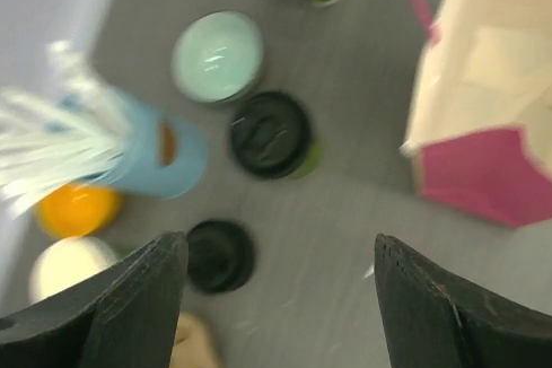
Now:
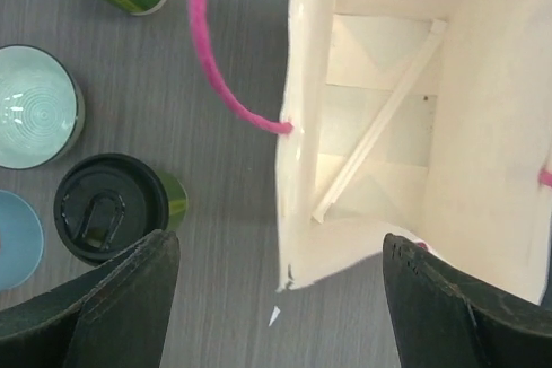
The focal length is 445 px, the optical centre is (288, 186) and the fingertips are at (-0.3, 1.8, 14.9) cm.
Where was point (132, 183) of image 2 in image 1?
[292, 113]
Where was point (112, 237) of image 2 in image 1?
[266, 153]
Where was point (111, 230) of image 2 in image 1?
[266, 148]
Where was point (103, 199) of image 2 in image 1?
[267, 122]
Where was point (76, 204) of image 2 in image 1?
[245, 124]
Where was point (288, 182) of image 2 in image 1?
[428, 86]
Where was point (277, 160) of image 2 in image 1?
[417, 63]
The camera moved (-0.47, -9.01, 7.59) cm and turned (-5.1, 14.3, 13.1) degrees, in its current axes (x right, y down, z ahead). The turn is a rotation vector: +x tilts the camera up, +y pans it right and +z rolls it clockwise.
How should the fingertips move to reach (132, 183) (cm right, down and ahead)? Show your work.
In image 1: (292, 113)
Lens distortion: small
Corrected for the turn = (292, 113) rotated by (5.1, -14.3, -13.1) degrees = (156, 83)
Shift in y = 83 - 183 = -100 px
Pixels from centre = 83 - 186 = -103 px
Depth = (focal length × move down - pixels from centre × move ahead) / shift = (445 × (-9.01) - (-103) × 7.59) / (-100) = (-4009.45 - (-781.77)) / (-100) = -3227.68 / (-100) = 32.3 cm
Right of the camera = (x - centre x) × depth / focal length = (132 - 288) × 32.3 / 445 = -11.3 cm
Down from the camera = (y - centre y) × depth / focal length = (183 - 186) × 32.3 / 445 = -0.2 cm
Offset = (right, down, depth) - fingertips = (-11.3, -0.2, 32.3) - (-0.3, 1.8, 14.9) = (-11.0, -2.0, 17.4) cm
Between the fingers? no
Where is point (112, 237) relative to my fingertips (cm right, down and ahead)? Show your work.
In image 1: (266, 153)
Lens distortion: small
Corrected for the turn = (266, 153) rotated by (5.1, -14.3, -13.1) degrees = (139, 130)
Shift in y = 130 - 237 = -107 px
Pixels from centre = 130 - 186 = -56 px
Depth = (focal length × move down - pixels from centre × move ahead) / shift = (445 × (-9.01) - (-56) × 7.59) / (-107) = (-4009.45 - (-425.04)) / (-107) = -3584.41 / (-107) = 33.5 cm
Right of the camera ≈ -13.4 cm
Down from the camera ≈ 3.9 cm
Offset = (right, down, depth) - fingertips = (-13.4, 3.9, 33.5) - (-0.3, 1.8, 14.9) = (-13.1, 2.1, 18.6) cm
Between the fingers? no
